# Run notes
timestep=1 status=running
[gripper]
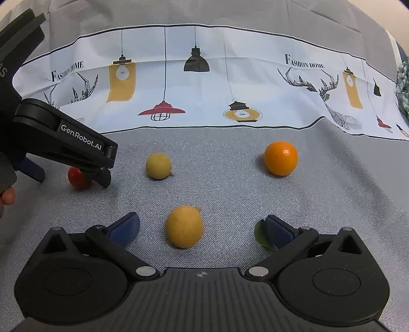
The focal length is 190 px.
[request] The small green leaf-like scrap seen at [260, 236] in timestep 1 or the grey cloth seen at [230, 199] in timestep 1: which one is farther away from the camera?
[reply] My answer is the grey cloth.
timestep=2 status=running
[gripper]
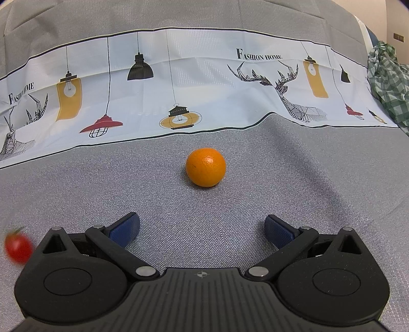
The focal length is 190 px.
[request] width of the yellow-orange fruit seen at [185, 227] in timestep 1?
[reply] Around 0.027 metres across.
